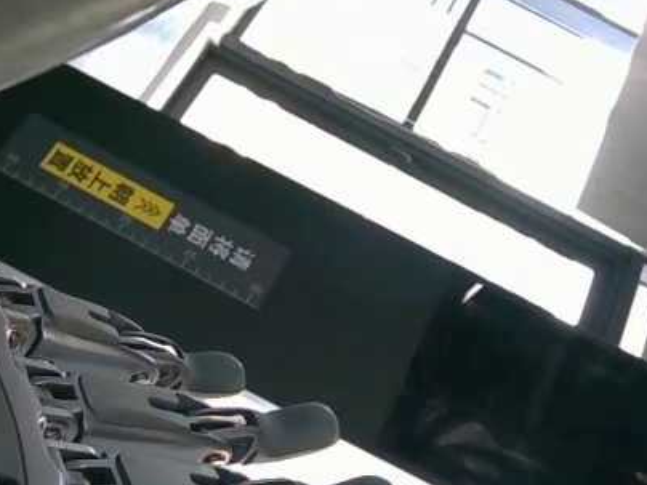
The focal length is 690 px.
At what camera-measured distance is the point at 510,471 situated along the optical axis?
15.99 inches

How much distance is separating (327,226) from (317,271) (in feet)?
0.10

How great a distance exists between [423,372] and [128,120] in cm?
25.0

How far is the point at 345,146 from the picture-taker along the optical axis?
111.44 inches

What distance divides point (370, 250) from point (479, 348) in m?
0.09

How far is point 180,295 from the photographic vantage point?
423 millimetres

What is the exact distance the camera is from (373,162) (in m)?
2.81

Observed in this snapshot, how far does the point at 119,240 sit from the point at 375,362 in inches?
6.93

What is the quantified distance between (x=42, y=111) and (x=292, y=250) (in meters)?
0.19

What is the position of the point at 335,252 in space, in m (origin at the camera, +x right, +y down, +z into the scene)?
(0.007, 0.007, 0.445)

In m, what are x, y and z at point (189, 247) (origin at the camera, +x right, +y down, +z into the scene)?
(-0.084, 0.003, 0.433)

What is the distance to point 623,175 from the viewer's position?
2.66 meters

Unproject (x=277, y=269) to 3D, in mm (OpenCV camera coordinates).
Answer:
(-29, 18, 436)

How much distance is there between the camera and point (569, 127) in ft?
9.65

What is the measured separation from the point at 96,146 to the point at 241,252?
0.12 m

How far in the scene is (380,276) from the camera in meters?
0.44

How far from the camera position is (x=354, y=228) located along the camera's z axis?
1.483ft

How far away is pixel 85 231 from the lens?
16.79 inches
